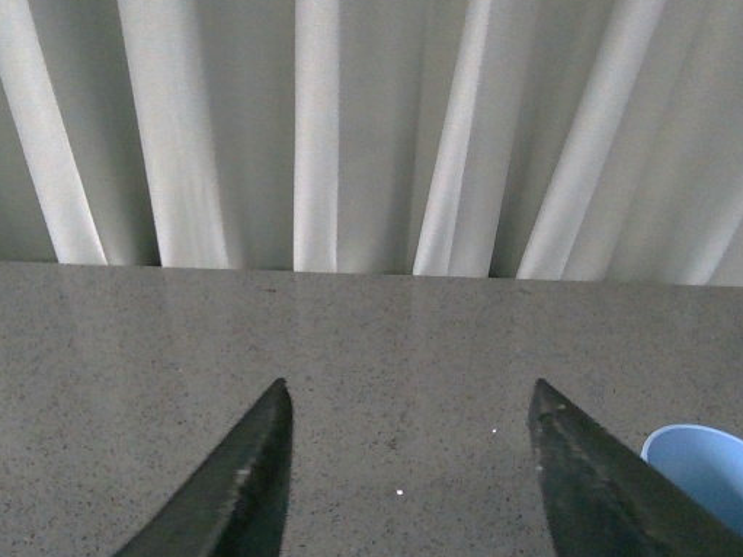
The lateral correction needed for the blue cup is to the right.
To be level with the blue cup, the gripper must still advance 6.2 inches.
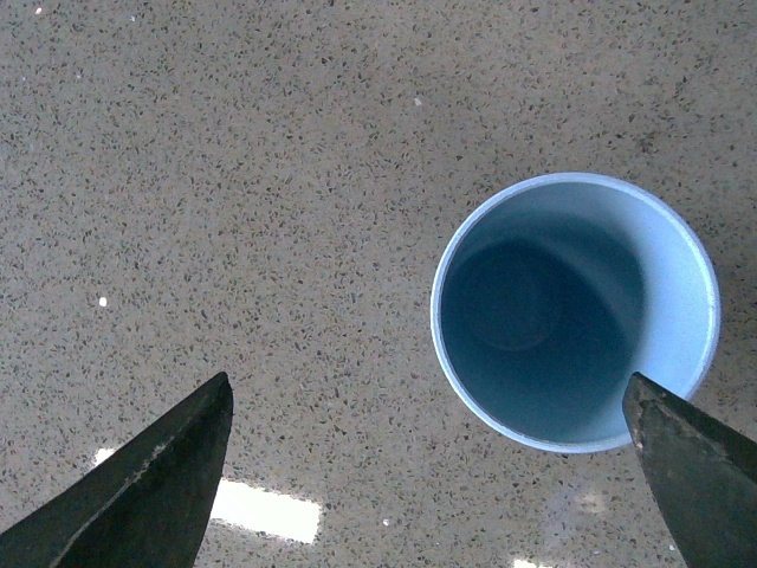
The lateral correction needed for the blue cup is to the right.
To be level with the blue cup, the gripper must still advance 4.8 inches.
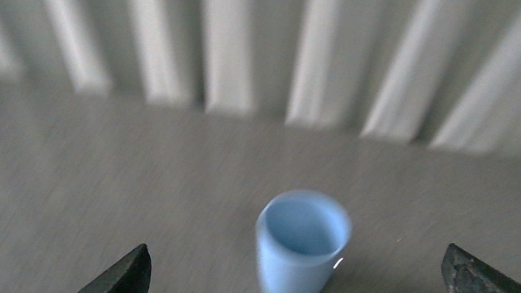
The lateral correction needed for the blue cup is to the right.
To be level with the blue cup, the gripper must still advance 8.4 inches.
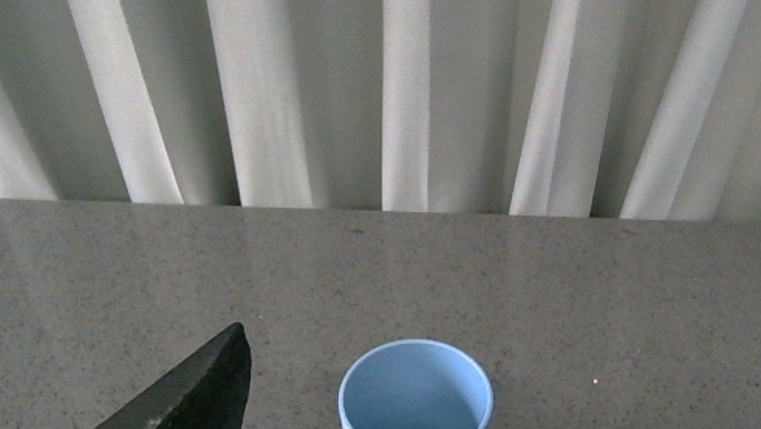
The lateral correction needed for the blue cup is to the left.
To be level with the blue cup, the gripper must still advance 7.5 inches.
